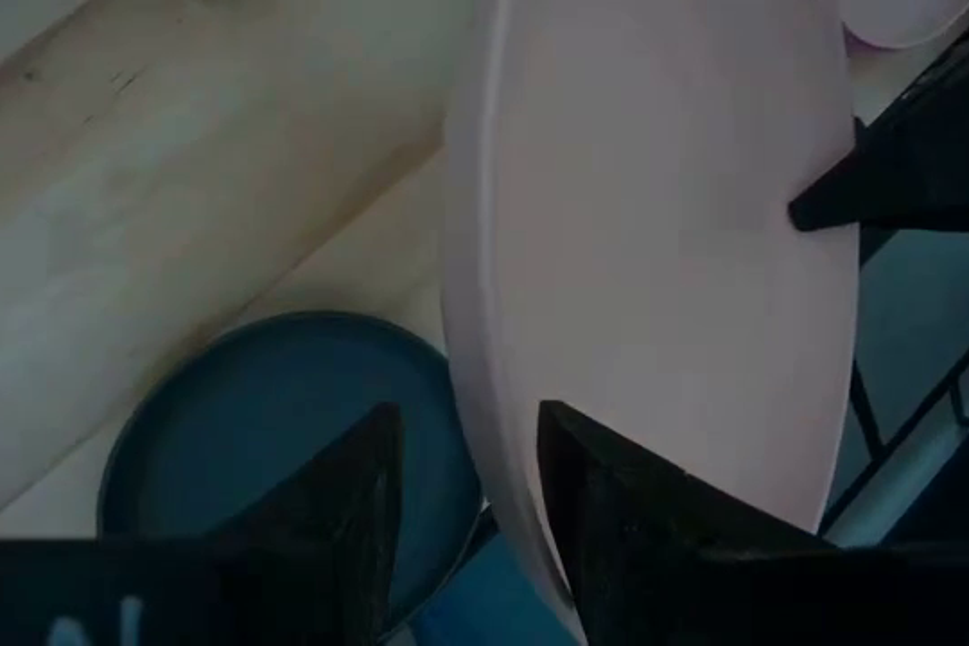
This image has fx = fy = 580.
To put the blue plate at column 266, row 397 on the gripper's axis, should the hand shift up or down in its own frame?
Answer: down
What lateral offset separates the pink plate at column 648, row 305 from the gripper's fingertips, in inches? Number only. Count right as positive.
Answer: 2
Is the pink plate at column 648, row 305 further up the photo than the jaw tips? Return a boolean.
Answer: true
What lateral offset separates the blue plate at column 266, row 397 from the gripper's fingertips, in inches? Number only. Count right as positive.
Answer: -4
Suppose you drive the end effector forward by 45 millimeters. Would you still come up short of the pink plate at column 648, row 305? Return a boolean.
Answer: true
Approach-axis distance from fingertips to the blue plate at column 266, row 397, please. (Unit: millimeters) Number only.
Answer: 170
